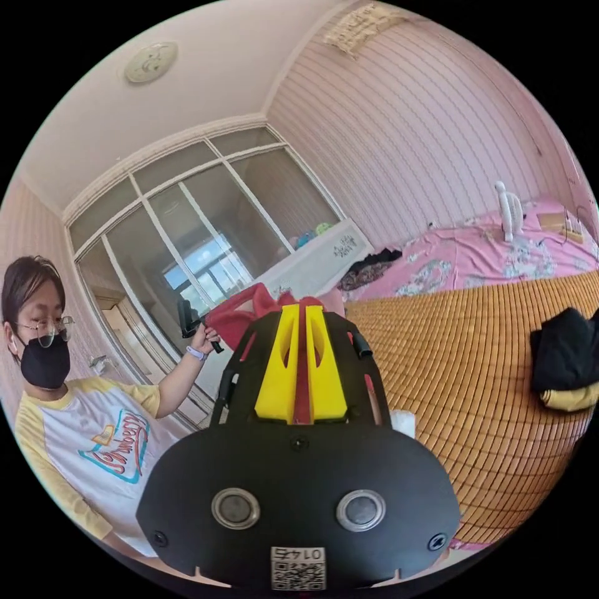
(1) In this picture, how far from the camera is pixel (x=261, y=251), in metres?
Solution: About 1.652 metres.
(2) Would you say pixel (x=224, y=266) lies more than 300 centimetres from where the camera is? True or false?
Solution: False
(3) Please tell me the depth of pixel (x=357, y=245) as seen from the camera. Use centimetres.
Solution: I'd say 191.5 centimetres.
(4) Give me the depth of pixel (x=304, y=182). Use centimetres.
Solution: About 190.9 centimetres from the camera.
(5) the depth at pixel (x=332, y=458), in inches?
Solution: Depth: 1.5 inches.
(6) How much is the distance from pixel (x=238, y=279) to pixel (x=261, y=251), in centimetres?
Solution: roughly 36.1 centimetres
